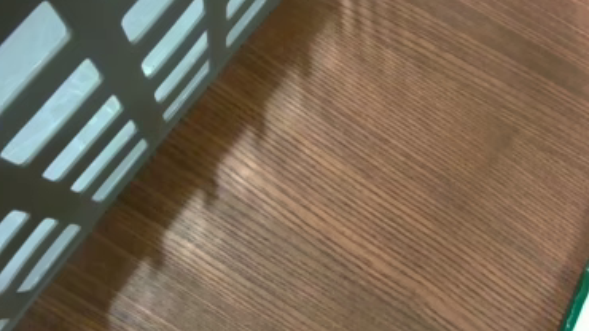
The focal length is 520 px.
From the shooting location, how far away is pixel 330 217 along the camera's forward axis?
0.23 metres

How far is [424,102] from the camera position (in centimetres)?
24.6

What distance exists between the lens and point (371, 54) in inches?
9.92

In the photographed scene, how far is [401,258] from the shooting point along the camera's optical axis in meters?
0.23

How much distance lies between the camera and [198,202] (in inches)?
9.13

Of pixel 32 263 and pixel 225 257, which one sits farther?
pixel 225 257

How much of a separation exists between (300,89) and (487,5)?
0.11m

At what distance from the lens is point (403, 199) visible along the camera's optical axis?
233 mm

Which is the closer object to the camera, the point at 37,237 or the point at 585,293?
the point at 37,237

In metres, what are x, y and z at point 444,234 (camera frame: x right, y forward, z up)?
(0.069, 0.229, -0.031)

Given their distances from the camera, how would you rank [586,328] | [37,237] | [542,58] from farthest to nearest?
[542,58] > [586,328] > [37,237]

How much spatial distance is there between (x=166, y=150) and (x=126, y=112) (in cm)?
8.1

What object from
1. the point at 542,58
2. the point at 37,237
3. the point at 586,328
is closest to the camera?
the point at 37,237

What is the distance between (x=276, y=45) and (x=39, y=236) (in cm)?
14.2

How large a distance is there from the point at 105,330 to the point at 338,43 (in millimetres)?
166

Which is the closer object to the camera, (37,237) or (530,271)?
(37,237)

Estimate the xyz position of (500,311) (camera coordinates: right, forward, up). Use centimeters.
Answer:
(9.2, 22.0, -6.5)

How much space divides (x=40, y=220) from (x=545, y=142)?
21.5 cm

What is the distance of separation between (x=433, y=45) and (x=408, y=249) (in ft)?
0.34

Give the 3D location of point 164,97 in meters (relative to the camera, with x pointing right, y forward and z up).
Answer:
(-0.044, 0.183, 0.023)

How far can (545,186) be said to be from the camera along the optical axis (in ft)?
0.77

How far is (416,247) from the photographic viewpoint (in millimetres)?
227

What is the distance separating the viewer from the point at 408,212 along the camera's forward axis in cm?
23.2
